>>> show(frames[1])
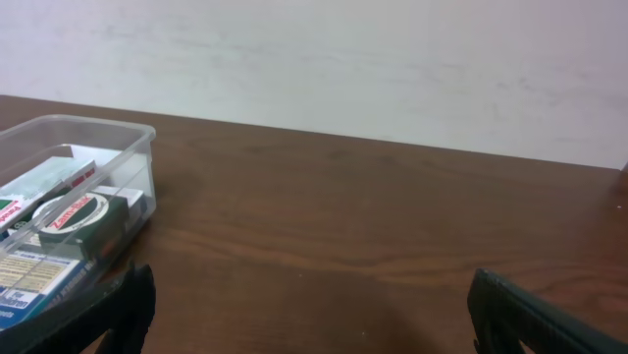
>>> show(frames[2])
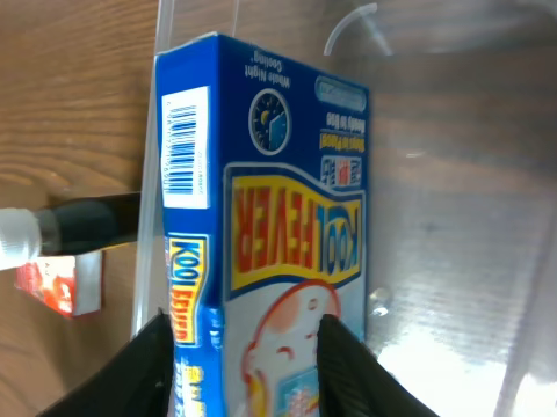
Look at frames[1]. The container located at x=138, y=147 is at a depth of 0.33 metres.
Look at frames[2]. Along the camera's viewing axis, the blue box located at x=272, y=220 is 0.12 metres out.
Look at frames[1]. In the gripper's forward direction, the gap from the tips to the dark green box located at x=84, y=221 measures 0.16 metres.
